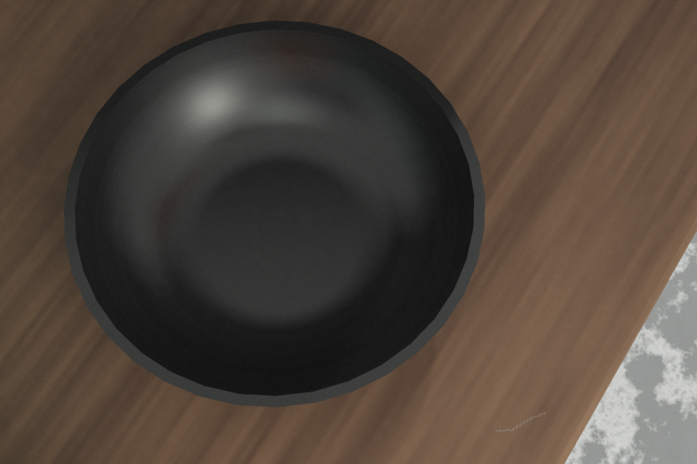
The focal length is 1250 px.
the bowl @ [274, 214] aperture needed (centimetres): 11.5
